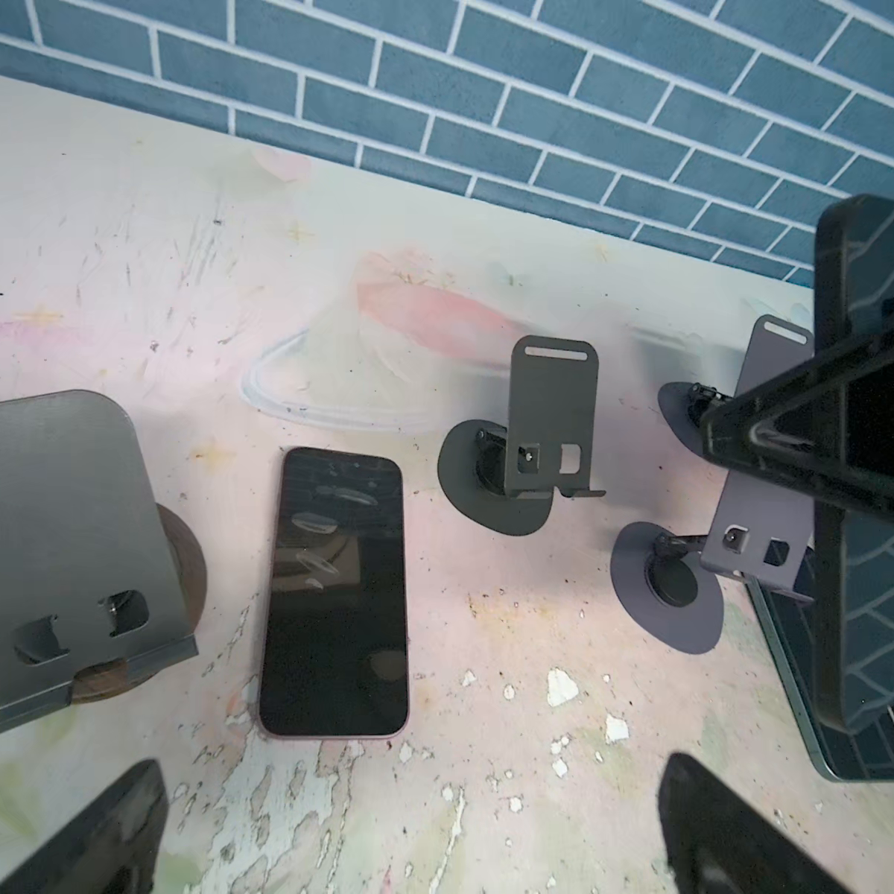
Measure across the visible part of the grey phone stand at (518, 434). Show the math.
True size ~ 11.6 cm
Opposite edges: (514, 346), (523, 535)
Apparent size = sqrt((523 - 514)**2 + (535 - 346)**2) = 189 px
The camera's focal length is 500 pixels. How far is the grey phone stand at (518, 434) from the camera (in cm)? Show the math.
Depth = focal length * true size / apparent size = 500 * 11.6 / 189 = 30.7 cm
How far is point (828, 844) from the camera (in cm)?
27.6
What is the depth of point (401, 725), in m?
0.24
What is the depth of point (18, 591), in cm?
17.5
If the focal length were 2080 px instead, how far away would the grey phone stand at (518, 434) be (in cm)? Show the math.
Depth = focal length * true size / apparent size = 2080 * 11.6 / 189 = 127.7 cm
